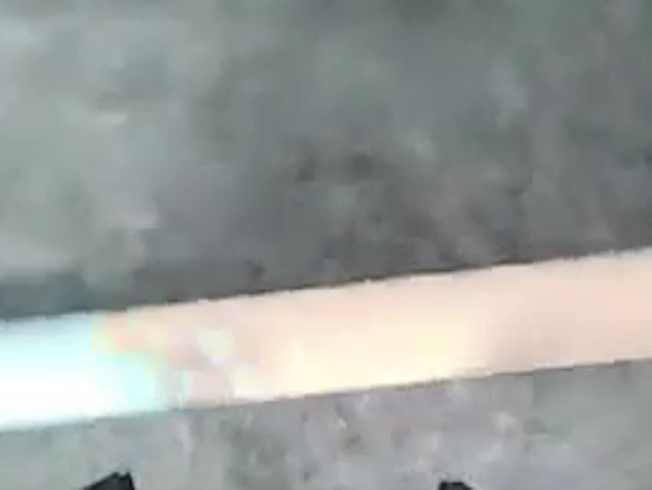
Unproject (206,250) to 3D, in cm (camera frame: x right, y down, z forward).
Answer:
(-1.4, 0.1, 13.5)

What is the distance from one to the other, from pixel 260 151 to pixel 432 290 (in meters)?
0.03

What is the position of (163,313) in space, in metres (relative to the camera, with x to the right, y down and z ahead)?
(-0.019, 0.008, 0.132)

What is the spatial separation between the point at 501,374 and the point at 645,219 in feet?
0.08

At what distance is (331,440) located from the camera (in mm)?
143

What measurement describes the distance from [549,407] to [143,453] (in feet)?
0.17

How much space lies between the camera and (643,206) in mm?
135

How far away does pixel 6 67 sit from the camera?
0.13 metres

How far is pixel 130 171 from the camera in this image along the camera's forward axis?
0.13m

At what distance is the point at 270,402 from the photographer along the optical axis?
14.1 centimetres

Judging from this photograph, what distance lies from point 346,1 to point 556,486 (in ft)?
0.22

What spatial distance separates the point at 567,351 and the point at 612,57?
0.03m

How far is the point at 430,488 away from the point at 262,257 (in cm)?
3.7

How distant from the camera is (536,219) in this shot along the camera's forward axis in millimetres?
135

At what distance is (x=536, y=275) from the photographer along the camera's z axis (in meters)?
0.13

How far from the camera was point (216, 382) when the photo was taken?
13.1cm

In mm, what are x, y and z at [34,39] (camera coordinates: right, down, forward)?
(-32, -23, 127)

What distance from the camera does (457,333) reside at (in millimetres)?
129
